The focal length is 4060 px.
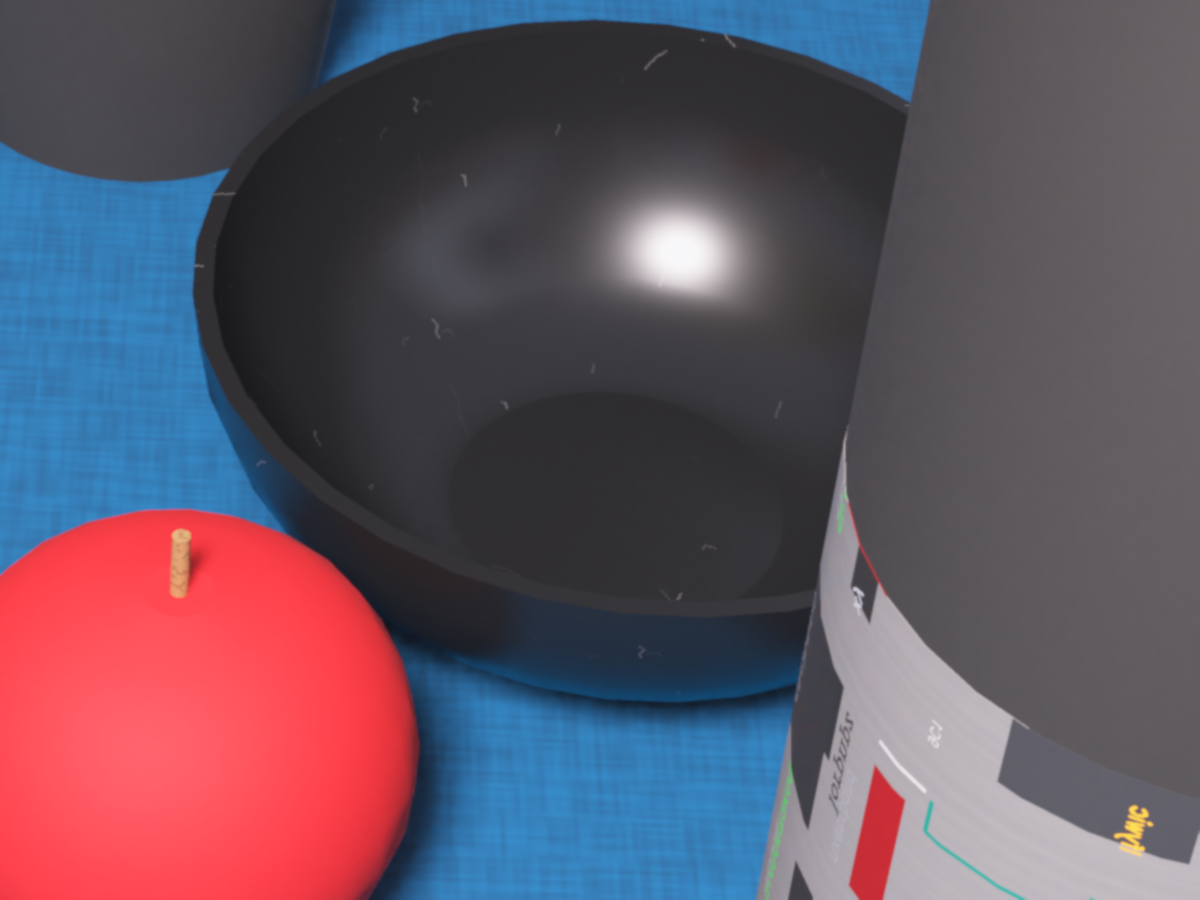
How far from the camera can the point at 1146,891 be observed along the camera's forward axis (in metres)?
0.407

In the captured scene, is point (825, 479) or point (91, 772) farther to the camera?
point (825, 479)

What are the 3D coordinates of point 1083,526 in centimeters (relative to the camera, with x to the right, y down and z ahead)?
(4.6, 0.7, 38.2)

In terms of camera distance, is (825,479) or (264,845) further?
(825,479)

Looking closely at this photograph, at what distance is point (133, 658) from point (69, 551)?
2.4cm

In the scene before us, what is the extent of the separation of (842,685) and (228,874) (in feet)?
0.413

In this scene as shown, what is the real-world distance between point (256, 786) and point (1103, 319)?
19.0 centimetres

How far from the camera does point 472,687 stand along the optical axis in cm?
61.3

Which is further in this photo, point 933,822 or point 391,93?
point 391,93

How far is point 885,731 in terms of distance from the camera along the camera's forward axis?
0.421 m

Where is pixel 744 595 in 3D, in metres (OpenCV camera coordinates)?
(0.022, 0.023, 0.627)

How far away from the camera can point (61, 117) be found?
0.682 meters

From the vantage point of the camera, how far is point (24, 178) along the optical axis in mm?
689

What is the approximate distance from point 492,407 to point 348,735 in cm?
12.8

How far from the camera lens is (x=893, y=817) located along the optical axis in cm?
42.5

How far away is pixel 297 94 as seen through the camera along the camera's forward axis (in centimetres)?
69.9

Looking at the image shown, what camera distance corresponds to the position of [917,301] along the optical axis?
0.394 m
